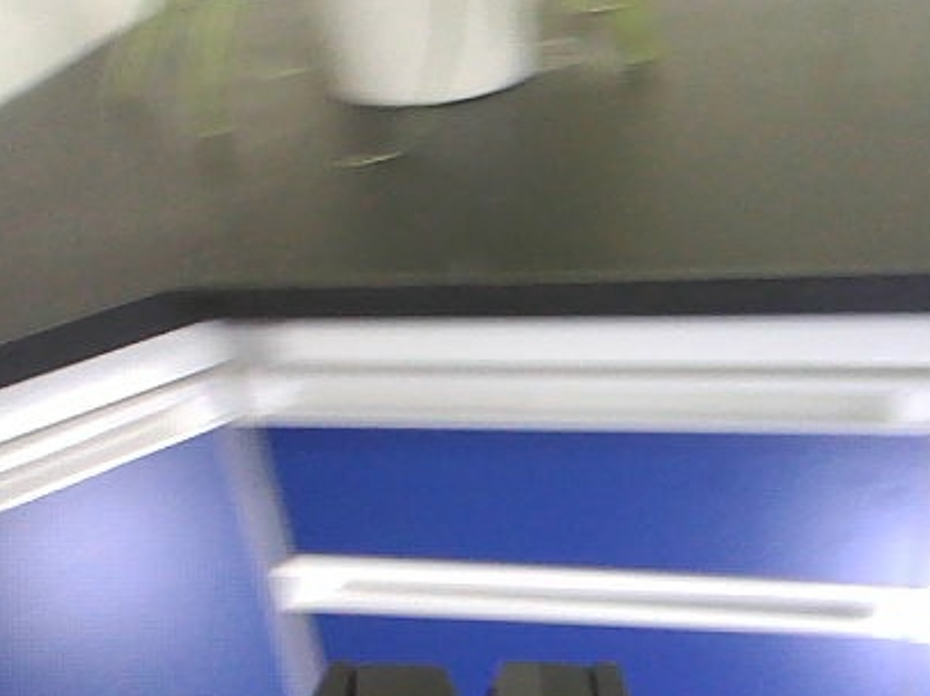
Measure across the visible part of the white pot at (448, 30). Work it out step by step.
True size ≈ 14.7 cm
Opposite edges: (321, 30), (534, 30)
Size in the image = 534 - 321 = 213 px
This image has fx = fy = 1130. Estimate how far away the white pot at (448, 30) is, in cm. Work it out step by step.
Depth = focal length × true size / size in the image = 1130 × 14.7 / 213 = 78.0 cm
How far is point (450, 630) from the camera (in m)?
0.672
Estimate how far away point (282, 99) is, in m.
0.838
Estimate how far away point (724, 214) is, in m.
0.571
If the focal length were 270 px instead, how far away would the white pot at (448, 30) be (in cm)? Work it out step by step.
Depth = focal length × true size / size in the image = 270 × 14.7 / 213 = 18.6 cm
